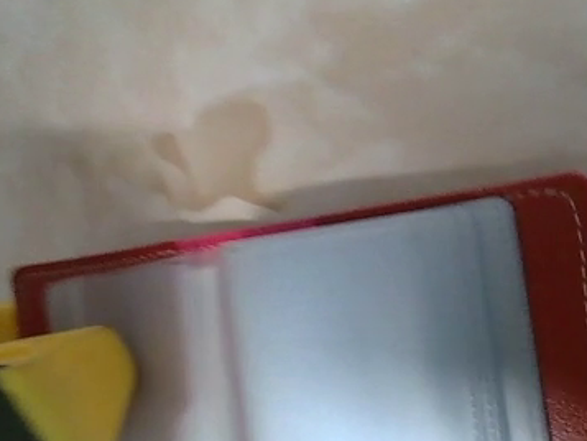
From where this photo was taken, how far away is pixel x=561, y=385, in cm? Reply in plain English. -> About 10.7 cm from the camera.
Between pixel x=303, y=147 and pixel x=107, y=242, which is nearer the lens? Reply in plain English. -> Going with pixel x=303, y=147.
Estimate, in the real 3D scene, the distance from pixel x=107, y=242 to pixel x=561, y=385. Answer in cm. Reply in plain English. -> Around 13.1 cm.
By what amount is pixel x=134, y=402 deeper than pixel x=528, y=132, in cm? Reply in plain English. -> Estimated 5.4 cm.
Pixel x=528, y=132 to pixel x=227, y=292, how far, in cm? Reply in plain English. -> Somewhere around 7.0 cm.
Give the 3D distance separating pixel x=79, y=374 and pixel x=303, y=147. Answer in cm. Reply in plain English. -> Roughly 7.1 cm.
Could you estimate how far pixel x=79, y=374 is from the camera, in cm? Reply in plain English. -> 14.5 cm.
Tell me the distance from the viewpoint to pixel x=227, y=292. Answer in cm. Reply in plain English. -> That's 14.2 cm.
